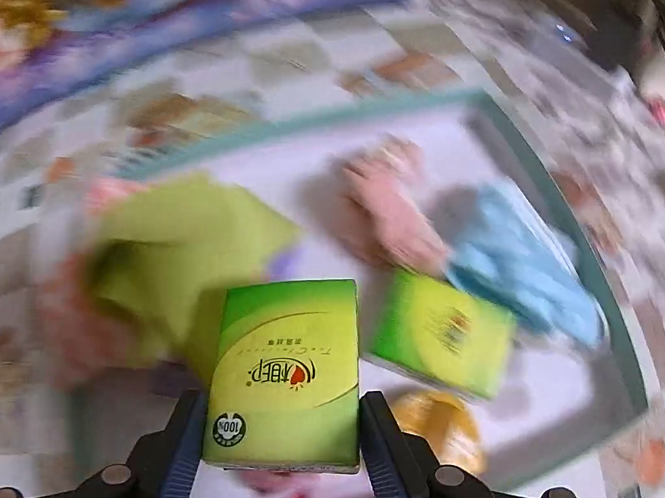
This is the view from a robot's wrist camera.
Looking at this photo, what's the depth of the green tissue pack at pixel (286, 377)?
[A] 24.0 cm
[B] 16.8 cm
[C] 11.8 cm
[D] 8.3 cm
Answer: [C]
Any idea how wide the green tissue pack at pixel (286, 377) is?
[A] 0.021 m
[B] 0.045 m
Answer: [B]
